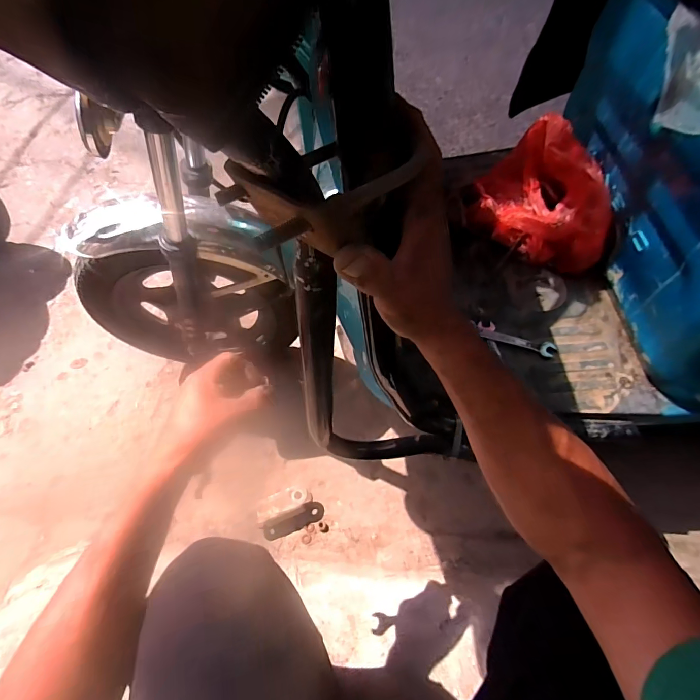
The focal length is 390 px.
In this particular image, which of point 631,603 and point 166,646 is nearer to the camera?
point 631,603

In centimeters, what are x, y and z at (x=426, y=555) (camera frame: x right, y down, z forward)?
(14.8, 39.7, 75.8)

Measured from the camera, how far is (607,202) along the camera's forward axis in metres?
0.633

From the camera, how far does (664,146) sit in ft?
1.737

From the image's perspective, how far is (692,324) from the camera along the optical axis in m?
0.511

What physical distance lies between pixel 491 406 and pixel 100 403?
1038mm

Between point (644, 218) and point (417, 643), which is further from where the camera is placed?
point (417, 643)

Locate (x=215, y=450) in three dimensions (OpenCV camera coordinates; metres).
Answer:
(-0.292, 0.218, 0.854)

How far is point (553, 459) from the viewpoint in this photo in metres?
0.290

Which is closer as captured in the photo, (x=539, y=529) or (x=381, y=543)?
(x=539, y=529)

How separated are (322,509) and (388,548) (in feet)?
0.514

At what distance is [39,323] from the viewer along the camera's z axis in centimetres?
117.8

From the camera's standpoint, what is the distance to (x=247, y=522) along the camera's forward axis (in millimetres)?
821

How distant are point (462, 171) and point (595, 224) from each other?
0.331 metres

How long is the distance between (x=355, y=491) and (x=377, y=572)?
15.9 centimetres

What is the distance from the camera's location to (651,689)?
23.5cm

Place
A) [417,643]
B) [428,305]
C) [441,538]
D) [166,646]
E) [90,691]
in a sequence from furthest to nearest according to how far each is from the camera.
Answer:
[441,538] → [417,643] → [166,646] → [90,691] → [428,305]

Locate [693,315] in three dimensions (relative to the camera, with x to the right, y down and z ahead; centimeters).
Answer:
(44.8, -4.4, 50.4)

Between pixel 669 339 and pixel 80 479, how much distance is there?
3.842 feet

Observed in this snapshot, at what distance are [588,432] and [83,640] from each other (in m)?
0.637

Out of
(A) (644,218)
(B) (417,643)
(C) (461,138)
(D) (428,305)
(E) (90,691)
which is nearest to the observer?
(D) (428,305)

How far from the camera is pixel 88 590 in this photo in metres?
0.314

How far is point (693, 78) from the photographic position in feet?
1.465
